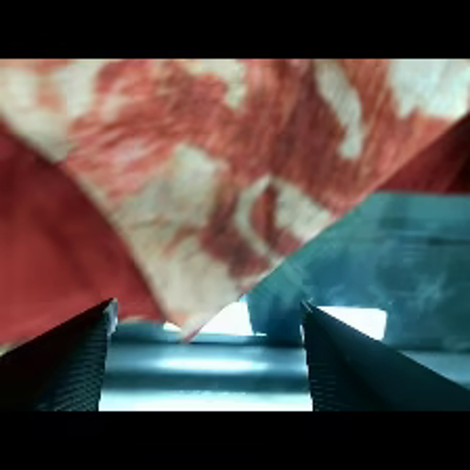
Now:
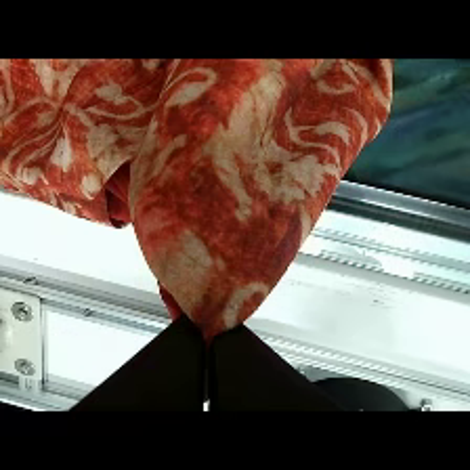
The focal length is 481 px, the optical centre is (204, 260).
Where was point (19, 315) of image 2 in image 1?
out of view
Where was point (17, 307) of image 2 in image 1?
out of view
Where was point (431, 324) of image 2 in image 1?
out of view
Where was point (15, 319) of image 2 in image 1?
out of view
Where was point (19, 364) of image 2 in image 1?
out of view
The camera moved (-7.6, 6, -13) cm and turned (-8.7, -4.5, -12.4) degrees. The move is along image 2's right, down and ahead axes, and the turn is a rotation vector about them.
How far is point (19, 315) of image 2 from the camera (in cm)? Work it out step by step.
Match in image 1: out of view, so can't triangulate
Depth by eye ≈ 44.7 cm
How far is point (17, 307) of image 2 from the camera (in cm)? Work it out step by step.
Match in image 1: out of view, so can't triangulate
Depth by eye ≈ 44.2 cm
